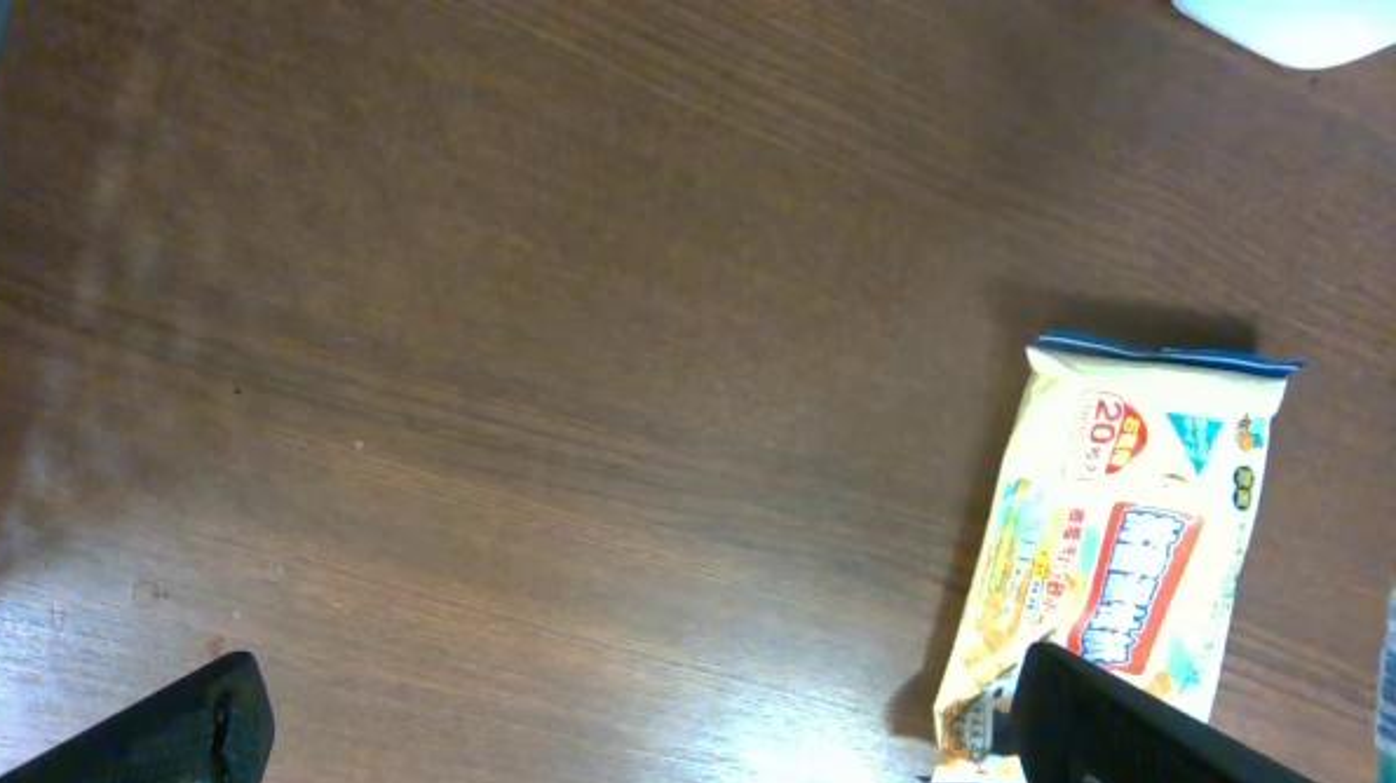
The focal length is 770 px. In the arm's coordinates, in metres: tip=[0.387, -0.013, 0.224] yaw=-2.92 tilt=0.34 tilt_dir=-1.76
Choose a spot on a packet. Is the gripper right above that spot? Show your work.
Packet: pixel (1132, 470)
Spot straight below the gripper: (569, 420)
Error right in the picture ~ 0.241 m
Error up in the picture ~ -0.019 m
Picture right, in the arm's axes = (cos(yaw), sin(yaw)) = (cos(-2.92), sin(-2.92)) = (-0.976, -0.220)
Picture up, in the arm's axes = (-sin(yaw), cos(yaw)) = (0.220, -0.976)
Move = error right * picture right + error up * picture up = 0.241 * (-0.976, -0.220) + (-0.019) * (0.220, -0.976) = (-0.239, -0.034) m
New position = tip + move = (0.387, -0.013) + (-0.239, -0.034) = (0.148, -0.047) m
Distance to move = sqrt((-0.239)**2 + (-0.034)**2) = 0.241 m
Lined up (within 0.02 m)? 0.241 >= 0.02, so no
